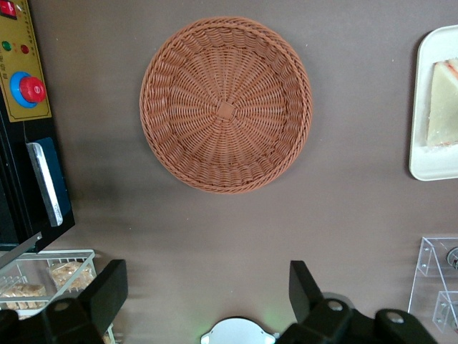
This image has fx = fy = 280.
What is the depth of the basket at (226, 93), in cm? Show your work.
Actual size ≈ 29.0 cm
Edges: (225, 17), (225, 193)
Size in pixels = 193 - 17 = 176 px
Depth = focal length × actual size / size in pixels = 280 × 29.0 / 176 = 46.1 cm
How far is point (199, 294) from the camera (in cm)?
67.7
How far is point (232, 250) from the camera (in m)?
0.63
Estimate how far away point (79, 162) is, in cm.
58.1
